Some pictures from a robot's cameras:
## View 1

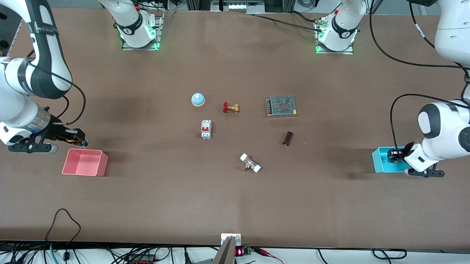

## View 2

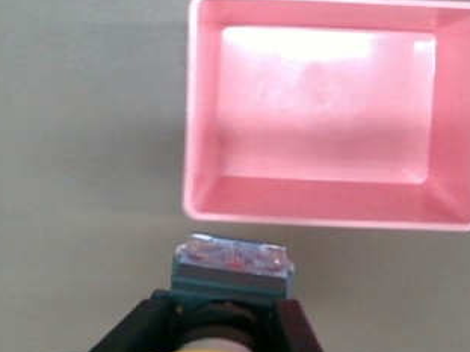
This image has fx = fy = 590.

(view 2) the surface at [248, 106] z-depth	344 mm
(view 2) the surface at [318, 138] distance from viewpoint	345 mm
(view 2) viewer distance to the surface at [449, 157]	314 mm
